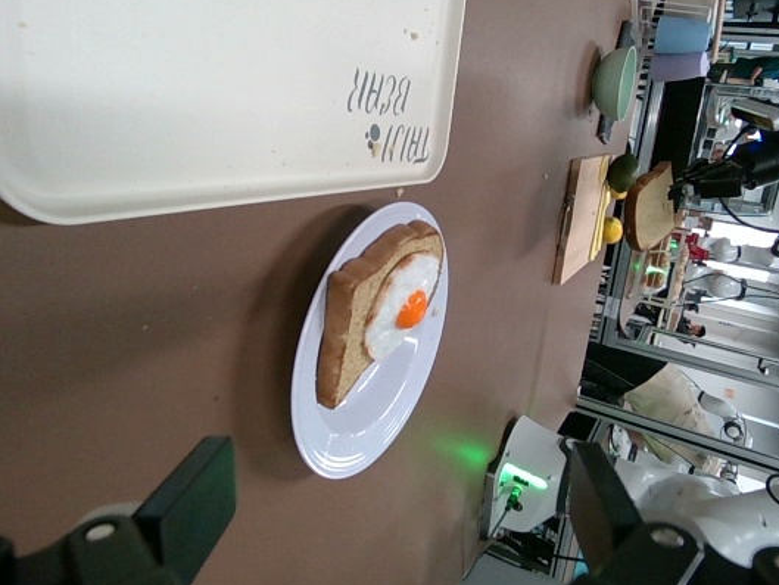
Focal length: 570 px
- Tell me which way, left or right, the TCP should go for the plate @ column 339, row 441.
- left
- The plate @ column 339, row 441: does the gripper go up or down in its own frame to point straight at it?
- down
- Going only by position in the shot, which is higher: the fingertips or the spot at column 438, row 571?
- the fingertips
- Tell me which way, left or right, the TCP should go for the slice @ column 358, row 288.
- left
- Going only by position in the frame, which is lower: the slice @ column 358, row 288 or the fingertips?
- the fingertips
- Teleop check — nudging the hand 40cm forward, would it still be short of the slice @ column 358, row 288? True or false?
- false
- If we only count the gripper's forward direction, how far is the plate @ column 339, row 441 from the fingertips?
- 258mm
